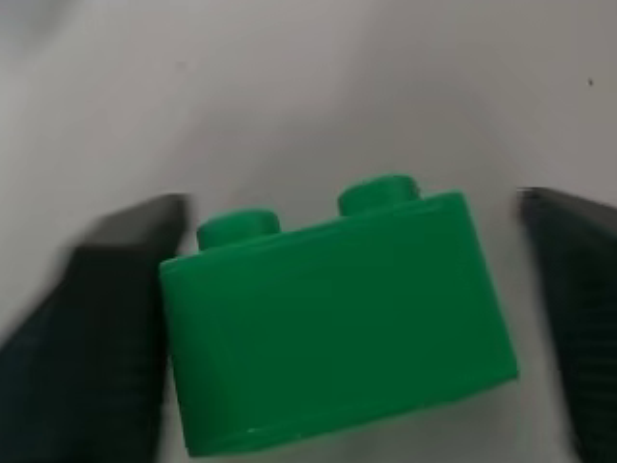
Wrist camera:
Q: Longest side of the green block at x=336, y=317 — how long, in mm? Answer in JSON.
A: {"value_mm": 37}
Q: What gripper opening do I need for the green block at x=336, y=317, in mm? Answer in JSON.
A: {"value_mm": 22}
